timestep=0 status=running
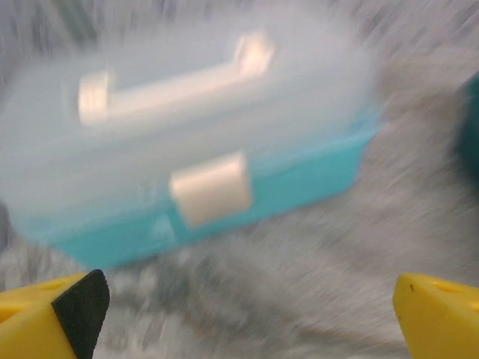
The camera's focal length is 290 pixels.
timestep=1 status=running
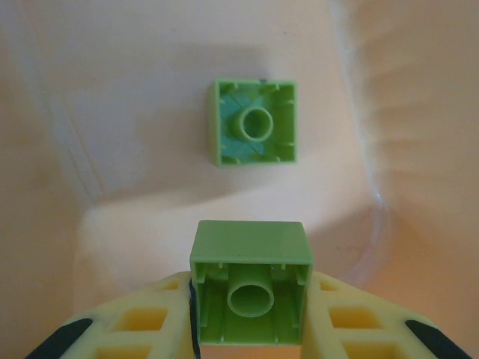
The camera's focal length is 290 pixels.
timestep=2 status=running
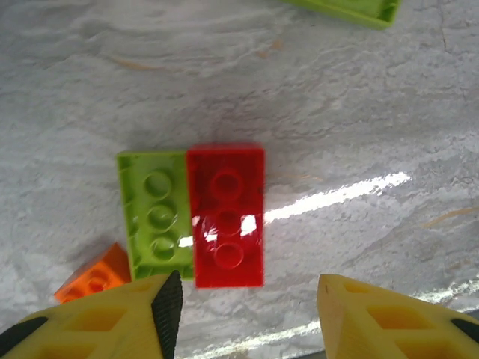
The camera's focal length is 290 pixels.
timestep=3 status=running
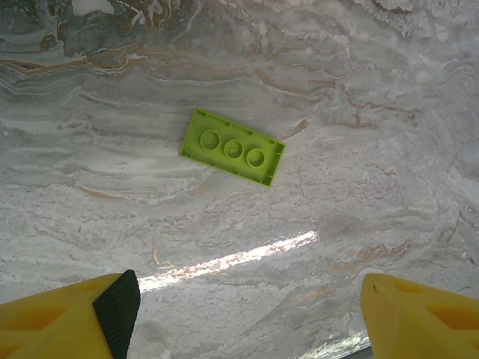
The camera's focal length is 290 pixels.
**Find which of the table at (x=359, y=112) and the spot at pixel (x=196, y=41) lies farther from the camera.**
the table at (x=359, y=112)

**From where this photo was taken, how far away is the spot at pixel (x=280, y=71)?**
7.9 in

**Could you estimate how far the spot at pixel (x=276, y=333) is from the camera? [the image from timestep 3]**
8.9 in

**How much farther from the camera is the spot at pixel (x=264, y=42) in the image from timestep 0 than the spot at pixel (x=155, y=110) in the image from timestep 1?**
3.5 in

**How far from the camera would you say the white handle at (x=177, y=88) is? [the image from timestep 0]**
7.2 in

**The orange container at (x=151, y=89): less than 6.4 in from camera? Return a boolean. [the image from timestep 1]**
true

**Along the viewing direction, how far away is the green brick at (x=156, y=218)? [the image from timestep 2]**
5.4 in

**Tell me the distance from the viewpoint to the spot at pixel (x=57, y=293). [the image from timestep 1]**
4.1 in

